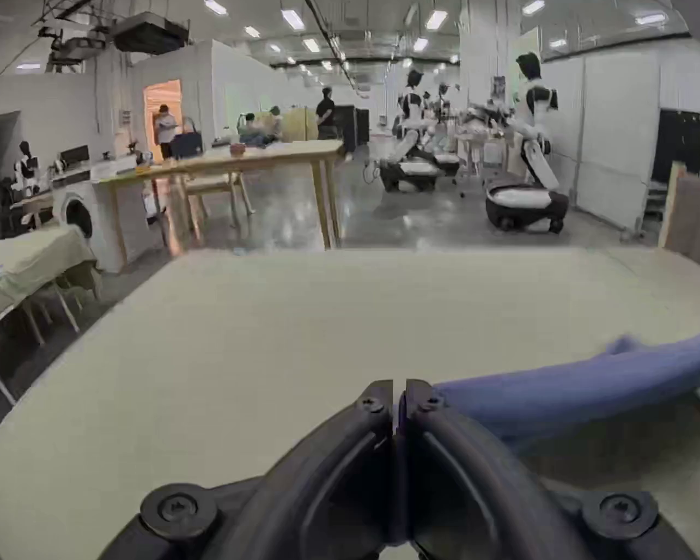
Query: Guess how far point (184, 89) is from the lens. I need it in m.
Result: 5.348 meters.
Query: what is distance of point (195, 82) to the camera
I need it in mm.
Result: 5273 millimeters.
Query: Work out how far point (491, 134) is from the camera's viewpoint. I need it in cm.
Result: 314.8 centimeters.
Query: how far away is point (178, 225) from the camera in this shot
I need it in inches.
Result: 123.8 inches.
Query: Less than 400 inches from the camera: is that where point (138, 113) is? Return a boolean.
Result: True
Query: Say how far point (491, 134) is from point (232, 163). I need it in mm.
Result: 3015 millimeters.
